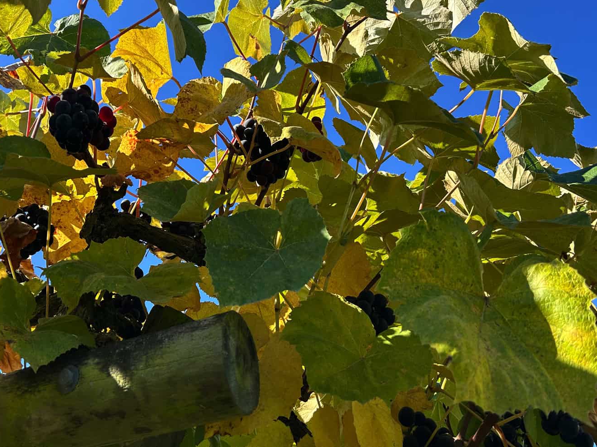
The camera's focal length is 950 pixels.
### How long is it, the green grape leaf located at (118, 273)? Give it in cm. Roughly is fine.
About 15 cm

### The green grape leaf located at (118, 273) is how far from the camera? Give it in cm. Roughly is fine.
About 92 cm

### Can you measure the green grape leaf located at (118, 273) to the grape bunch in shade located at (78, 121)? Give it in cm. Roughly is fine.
About 19 cm

